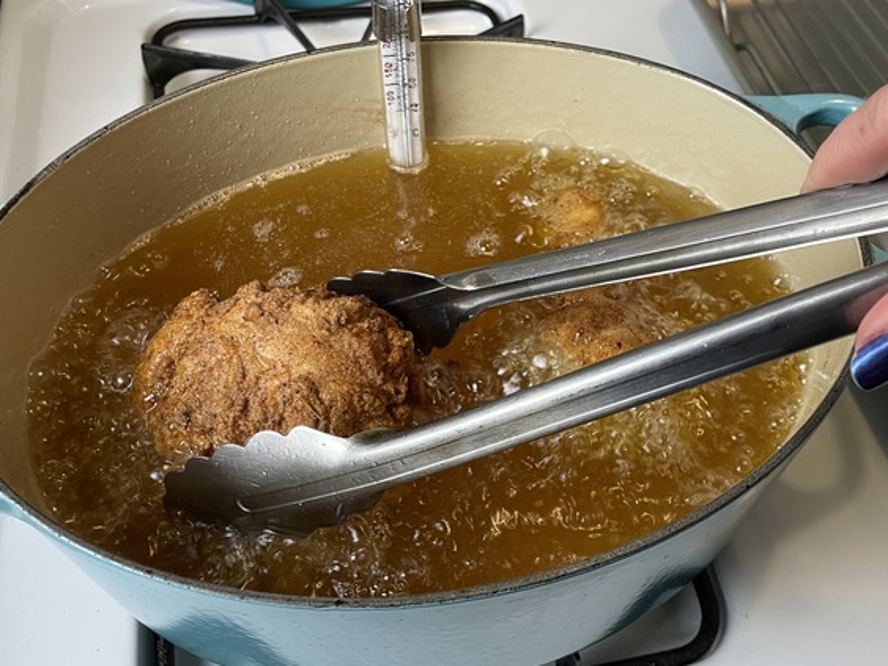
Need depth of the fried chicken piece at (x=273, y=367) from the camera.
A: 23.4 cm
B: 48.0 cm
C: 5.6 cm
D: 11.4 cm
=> B
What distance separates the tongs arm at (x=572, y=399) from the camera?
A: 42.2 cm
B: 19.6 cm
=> A
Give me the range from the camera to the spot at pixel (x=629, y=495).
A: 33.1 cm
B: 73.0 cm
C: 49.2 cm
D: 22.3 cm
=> C
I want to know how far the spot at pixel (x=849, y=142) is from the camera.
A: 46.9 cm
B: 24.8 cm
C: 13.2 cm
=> A
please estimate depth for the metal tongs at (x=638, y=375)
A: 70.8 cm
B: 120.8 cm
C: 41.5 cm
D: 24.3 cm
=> C
